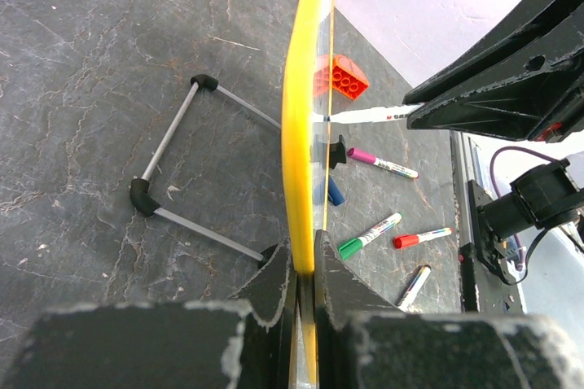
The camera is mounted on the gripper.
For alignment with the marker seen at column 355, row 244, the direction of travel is right.
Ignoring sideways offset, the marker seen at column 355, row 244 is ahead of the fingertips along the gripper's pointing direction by 94 mm.
